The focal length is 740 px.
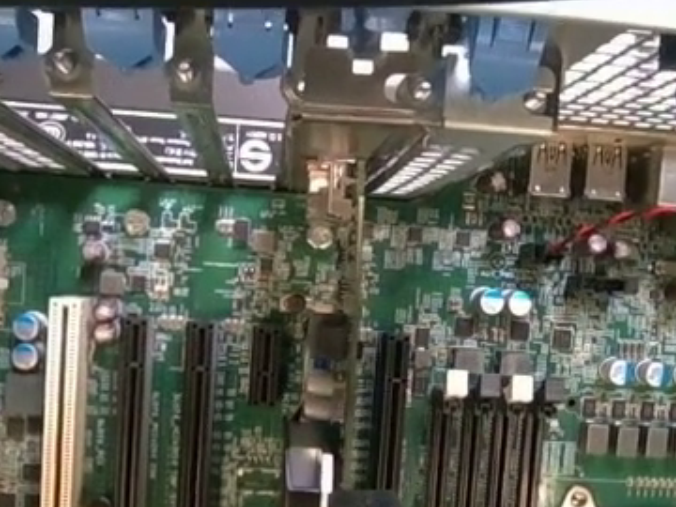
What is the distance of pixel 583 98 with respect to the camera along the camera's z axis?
18.3 centimetres

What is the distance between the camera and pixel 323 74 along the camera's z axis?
12.9cm

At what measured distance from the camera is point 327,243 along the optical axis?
23.8cm

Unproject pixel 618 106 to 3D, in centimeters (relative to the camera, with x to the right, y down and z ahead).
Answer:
(6.9, -3.6, 18.9)

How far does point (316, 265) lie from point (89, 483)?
0.10m

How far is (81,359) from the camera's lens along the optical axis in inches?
8.76

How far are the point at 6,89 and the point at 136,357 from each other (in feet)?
0.37

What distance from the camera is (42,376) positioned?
223mm

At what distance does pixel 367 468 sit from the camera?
0.777ft

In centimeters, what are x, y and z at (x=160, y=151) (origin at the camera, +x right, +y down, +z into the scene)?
(-4.5, -2.6, 18.8)

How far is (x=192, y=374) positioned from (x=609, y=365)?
13.5cm

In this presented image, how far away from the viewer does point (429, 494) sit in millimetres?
237

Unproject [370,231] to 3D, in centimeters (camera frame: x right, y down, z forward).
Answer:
(1.0, -0.7, 24.2)

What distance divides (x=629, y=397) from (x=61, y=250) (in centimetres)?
19.3

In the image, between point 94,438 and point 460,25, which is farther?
point 94,438

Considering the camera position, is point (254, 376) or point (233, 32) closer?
point (233, 32)

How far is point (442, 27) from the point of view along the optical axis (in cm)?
12.8

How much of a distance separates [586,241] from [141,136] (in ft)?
0.47

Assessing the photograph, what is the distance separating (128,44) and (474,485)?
180 mm

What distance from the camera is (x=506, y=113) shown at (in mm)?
134

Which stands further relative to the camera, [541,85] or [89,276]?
[89,276]
